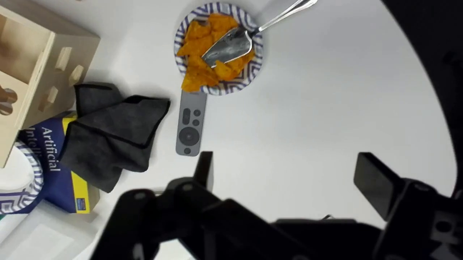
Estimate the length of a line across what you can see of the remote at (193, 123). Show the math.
Real span: about 4.8 cm
Endpoints: (178, 122), (203, 125)
Span in pixels = sqrt((203 - 178)^2 + (125 - 122)^2) = 25 px
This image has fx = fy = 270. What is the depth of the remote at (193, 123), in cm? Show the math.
Distance from the camera = focal length * real span / span in pixels = 270 * 4.8 / 25 = 51.8 cm
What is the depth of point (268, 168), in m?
0.567
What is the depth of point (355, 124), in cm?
55.1
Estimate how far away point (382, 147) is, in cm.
57.5
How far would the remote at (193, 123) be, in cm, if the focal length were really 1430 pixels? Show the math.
Distance from the camera = focal length * real span / span in pixels = 1430 * 4.8 / 25 = 274.6 cm
